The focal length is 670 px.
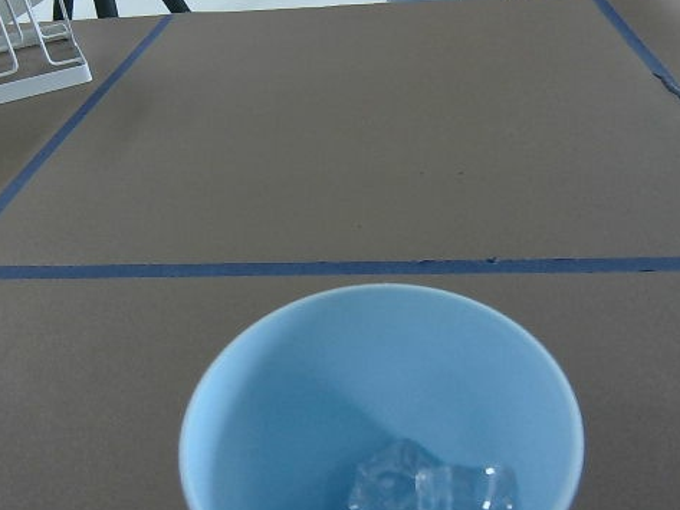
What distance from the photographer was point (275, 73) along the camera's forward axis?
503 millimetres

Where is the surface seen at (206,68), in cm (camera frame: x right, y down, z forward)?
(-10.6, -14.8, 52.4)

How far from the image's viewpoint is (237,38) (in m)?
0.574

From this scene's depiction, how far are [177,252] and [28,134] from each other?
0.646ft

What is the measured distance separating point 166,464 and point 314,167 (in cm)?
20.2

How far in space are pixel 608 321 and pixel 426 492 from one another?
0.441 ft

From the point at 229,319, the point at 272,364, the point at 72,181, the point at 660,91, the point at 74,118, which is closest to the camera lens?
the point at 272,364

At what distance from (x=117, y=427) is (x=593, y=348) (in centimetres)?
18.1

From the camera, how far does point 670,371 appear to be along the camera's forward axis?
247mm

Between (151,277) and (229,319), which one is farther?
(151,277)

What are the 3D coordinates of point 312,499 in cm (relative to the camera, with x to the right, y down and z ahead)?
(-0.7, 6.6, 18.3)

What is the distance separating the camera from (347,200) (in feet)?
1.168

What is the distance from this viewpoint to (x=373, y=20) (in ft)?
1.923

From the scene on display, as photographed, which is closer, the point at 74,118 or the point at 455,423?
the point at 455,423

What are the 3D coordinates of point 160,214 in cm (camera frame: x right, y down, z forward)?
(-9.6, -2.2, 35.8)

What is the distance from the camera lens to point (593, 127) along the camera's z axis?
399 millimetres

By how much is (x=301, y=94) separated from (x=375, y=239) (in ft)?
0.606

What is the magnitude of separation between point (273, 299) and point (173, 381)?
0.057 m

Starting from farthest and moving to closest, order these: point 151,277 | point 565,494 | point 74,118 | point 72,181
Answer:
point 74,118
point 72,181
point 151,277
point 565,494

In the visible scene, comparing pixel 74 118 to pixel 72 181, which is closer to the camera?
pixel 72 181

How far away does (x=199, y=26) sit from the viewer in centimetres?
60.8

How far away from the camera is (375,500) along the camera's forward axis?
0.593 ft

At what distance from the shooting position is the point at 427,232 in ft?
1.072
